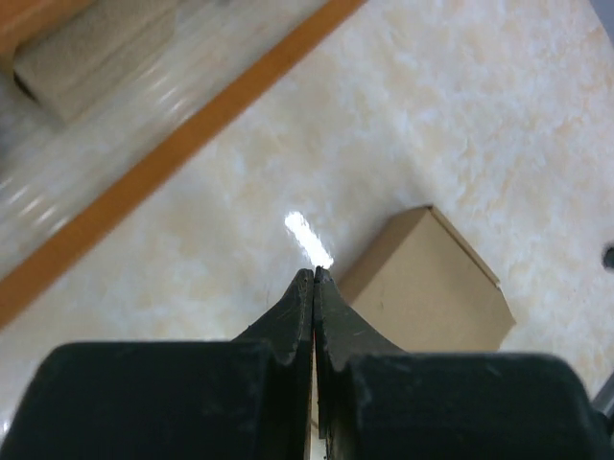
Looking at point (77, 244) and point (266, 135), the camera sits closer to point (77, 244).
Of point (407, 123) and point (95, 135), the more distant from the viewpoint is point (407, 123).
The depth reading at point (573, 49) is 44.6 cm.
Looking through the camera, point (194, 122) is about 26.3 cm away.
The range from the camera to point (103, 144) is 26.2 cm.
